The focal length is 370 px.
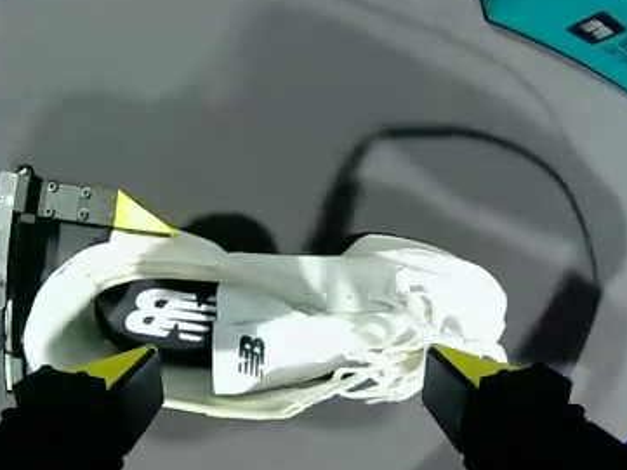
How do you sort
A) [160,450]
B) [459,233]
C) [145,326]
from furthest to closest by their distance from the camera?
[459,233] → [160,450] → [145,326]

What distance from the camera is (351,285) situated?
0.582 feet

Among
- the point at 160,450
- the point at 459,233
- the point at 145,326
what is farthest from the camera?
the point at 459,233

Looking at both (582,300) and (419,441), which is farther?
(582,300)

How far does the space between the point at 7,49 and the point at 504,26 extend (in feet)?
1.49

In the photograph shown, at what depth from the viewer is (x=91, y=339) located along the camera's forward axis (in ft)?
0.52

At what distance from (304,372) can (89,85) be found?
0.23m

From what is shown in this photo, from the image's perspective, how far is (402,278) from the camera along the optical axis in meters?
0.19

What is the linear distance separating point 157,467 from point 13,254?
195 mm

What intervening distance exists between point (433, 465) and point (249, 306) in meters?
0.28

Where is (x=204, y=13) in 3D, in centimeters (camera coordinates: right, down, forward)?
(-7.9, -16.4, 22.7)

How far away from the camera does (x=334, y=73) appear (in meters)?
0.25

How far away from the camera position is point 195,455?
0.24m

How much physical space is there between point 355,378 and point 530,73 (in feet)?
1.11

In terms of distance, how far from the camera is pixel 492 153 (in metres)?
0.29

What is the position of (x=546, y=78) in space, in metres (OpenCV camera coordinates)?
(0.252, -0.163, 0.311)

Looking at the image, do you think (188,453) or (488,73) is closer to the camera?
(188,453)

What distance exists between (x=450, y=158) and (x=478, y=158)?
3.1cm

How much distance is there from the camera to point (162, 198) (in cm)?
22.7

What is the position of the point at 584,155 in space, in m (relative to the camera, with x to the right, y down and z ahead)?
(0.311, -0.087, 0.330)

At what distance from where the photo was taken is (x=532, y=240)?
30.8 centimetres

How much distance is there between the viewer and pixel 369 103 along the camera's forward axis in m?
0.26

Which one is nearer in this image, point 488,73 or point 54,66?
point 54,66
